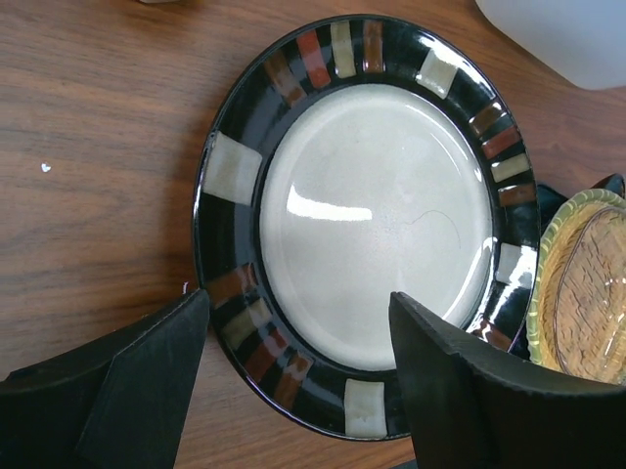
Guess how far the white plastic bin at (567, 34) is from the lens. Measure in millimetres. Roughly 269 millimetres
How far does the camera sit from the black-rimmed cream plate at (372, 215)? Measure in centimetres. Roughly 21.3 centimetres
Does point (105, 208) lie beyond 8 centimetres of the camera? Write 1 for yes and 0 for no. 1
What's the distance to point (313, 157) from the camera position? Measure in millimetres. Roughly 194 millimetres
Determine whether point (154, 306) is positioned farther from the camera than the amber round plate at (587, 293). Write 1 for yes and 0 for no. 0
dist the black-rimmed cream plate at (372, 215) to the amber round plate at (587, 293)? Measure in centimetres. Roughly 23.2 centimetres
